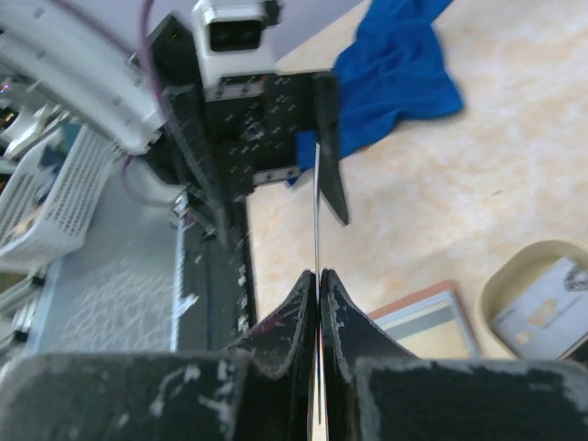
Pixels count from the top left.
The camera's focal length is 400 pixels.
The camera sees the surface at (294, 58) at a depth of 30 inches.
The camera sees the surface at (227, 192) at a depth of 14 inches.
The camera sees the surface at (568, 297) at a depth of 12 inches.
